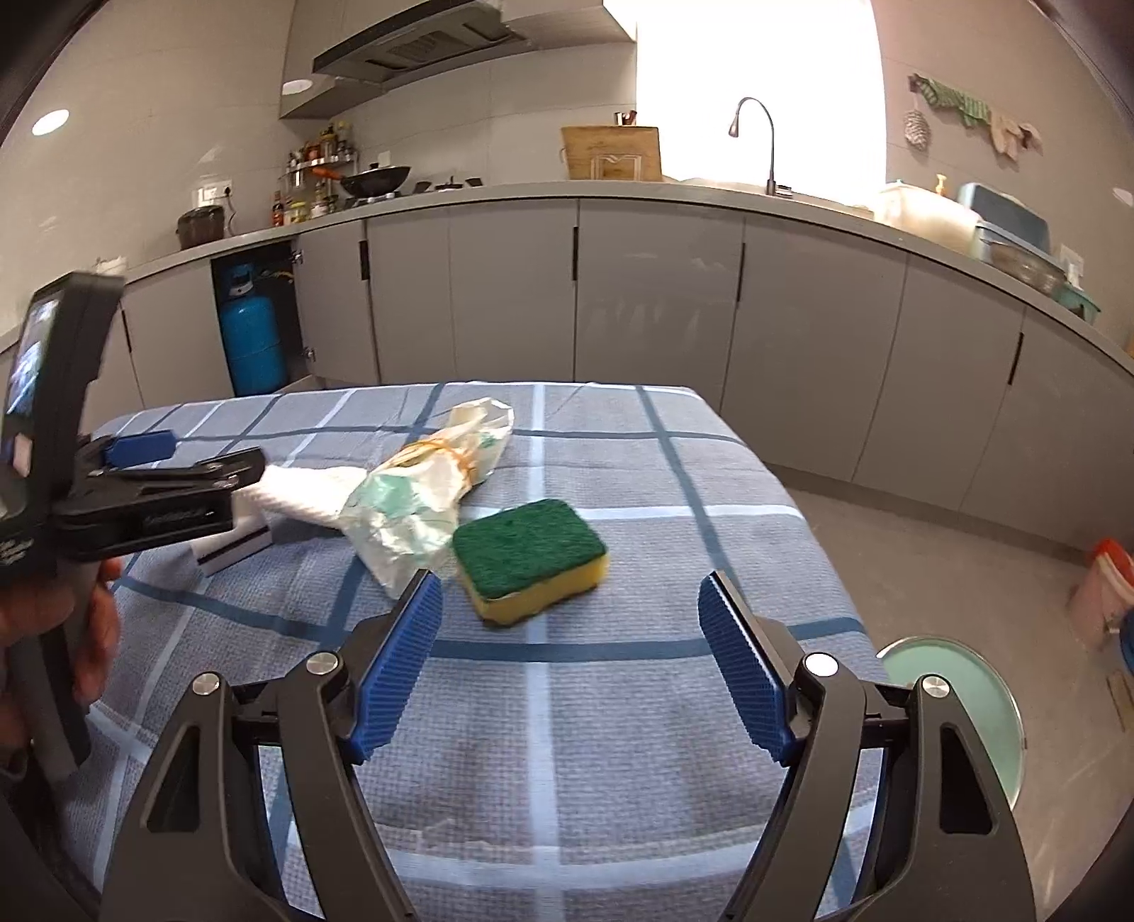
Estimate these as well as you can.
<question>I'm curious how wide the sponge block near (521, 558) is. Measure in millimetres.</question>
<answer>roughly 68 mm</answer>
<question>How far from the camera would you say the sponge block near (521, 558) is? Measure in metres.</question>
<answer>roughly 0.202 m</answer>
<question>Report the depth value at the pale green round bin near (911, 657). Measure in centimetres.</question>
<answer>roughly 27.5 cm</answer>
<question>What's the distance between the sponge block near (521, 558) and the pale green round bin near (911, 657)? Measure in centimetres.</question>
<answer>roughly 36.3 cm</answer>
